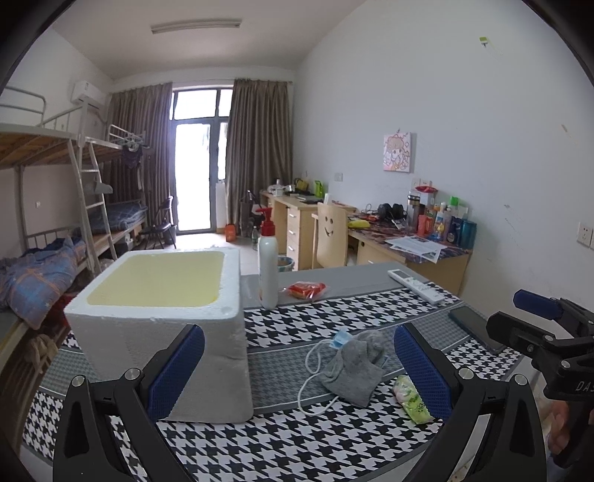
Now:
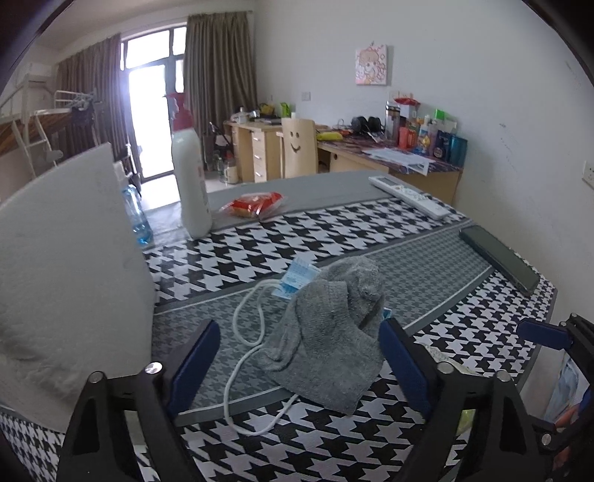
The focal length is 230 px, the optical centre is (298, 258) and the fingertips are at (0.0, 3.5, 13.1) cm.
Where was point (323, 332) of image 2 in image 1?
[354, 363]
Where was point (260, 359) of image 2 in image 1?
[321, 377]
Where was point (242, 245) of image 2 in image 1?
[300, 318]
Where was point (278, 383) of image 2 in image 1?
[328, 390]
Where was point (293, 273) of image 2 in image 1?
[339, 336]
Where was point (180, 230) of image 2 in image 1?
[252, 301]
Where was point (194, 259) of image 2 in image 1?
[269, 323]
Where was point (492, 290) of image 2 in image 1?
[464, 351]
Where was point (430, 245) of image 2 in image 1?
[424, 323]
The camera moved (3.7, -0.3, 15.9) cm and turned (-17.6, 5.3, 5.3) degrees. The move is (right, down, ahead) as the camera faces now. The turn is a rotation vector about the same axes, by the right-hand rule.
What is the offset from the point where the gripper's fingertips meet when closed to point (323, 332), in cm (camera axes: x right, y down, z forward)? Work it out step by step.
In image 1: (354, 363)
Lens distortion: too large to triangulate
Depth ≈ 12.1 cm
Right of the camera ≈ 1.4 cm
Down from the camera ≈ 4.1 cm
From the fingertips = (right, down, depth) - fingertips = (1.4, 4.1, 12.1) - (0.0, 3.5, 13.1) = (1.4, 0.6, -1.0) cm
If I closed now, would that point be between the fingertips? yes
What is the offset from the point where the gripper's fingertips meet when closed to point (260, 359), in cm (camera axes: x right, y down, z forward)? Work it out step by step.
In image 1: (321, 377)
Lens distortion: too large to triangulate
Depth ≈ 13.7 cm
Right of the camera ≈ -2.5 cm
Down from the camera ≈ 6.6 cm
From the fingertips = (right, down, depth) - fingertips = (-2.5, 6.6, 13.7) - (0.0, 3.5, 13.1) = (-2.5, 3.1, 0.6) cm
If I closed now, would that point be between the fingertips? no
